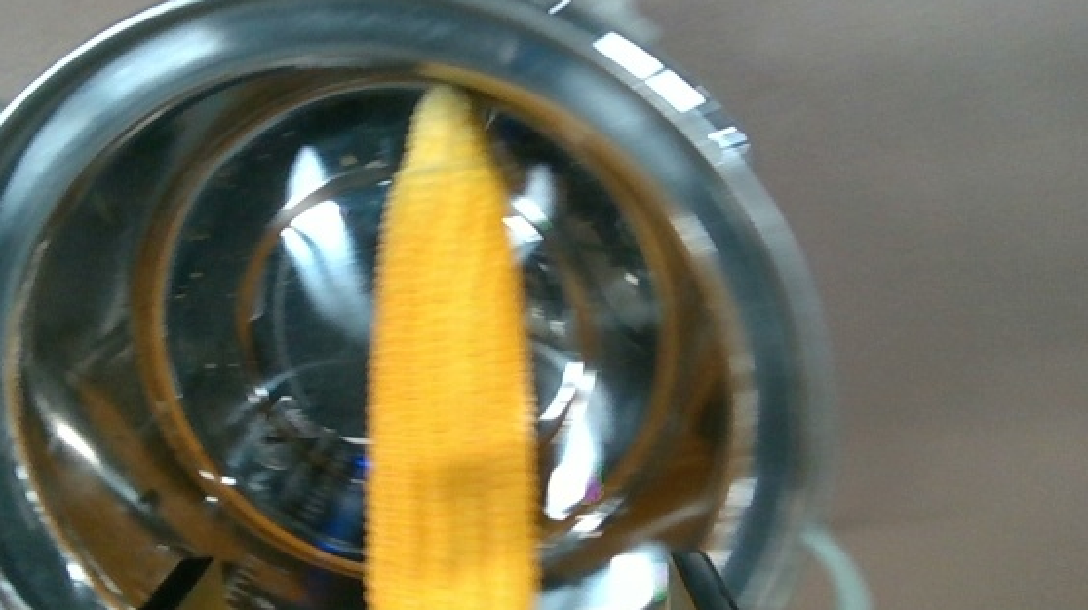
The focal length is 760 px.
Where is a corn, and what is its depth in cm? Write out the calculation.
Location: (447, 406)
Endpoints: (367, 419), (535, 419)
Apparent span = 535 − 367 = 168 px
Real span ≈ 5.1 cm
Distance from the camera = focal length × real span / apparent span = 760 × 5.1 / 168 = 23.1 cm
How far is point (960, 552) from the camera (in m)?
0.34
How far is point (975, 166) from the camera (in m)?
0.30
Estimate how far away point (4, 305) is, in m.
0.20
